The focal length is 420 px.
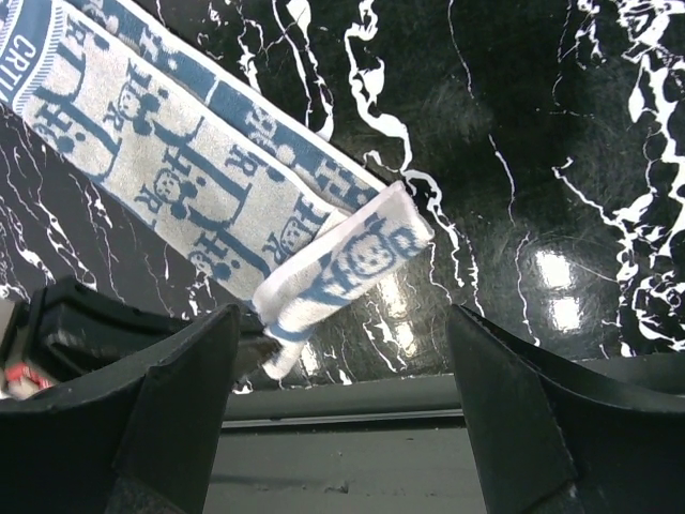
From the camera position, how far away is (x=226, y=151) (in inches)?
11.48

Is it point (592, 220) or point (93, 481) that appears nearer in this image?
point (93, 481)

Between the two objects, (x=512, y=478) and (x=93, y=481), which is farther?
(x=512, y=478)

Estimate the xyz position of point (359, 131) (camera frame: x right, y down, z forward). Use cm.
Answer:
(0.8, -8.1, 26.1)

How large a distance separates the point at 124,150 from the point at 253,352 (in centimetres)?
20.2

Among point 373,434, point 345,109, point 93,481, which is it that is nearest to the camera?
point 93,481

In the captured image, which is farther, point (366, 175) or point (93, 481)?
point (366, 175)

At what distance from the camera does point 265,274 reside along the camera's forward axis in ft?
1.01

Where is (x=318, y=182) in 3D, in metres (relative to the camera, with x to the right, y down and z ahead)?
(-0.019, -0.053, 0.280)

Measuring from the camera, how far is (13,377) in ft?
0.54

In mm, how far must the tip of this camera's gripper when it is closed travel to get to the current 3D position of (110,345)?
119

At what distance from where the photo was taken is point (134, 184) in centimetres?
33.3

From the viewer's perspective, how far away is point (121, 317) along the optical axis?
0.22m

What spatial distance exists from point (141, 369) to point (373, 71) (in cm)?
21.7

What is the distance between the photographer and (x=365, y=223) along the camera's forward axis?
0.878 ft

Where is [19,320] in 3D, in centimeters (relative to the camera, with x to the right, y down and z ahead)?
(-15.0, 2.7, 18.9)

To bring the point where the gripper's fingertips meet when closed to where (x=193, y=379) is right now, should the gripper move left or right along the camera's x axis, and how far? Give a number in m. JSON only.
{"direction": "left", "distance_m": 0.037}

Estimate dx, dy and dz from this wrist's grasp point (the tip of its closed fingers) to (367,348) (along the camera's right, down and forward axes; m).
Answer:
(0.017, 0.045, 0.162)

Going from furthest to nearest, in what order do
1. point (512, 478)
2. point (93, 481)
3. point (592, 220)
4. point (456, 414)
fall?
point (456, 414), point (592, 220), point (512, 478), point (93, 481)

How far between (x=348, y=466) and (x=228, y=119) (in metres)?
0.29

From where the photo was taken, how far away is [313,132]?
0.27m

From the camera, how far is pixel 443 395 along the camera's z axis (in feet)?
1.00

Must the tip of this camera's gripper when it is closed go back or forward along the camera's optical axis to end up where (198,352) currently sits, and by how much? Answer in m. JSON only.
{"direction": "back", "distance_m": 0.040}

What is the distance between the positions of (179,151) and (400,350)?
21.8 cm

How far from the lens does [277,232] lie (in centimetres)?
29.6

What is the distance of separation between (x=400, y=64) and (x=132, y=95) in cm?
20.3

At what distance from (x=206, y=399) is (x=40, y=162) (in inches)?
14.59
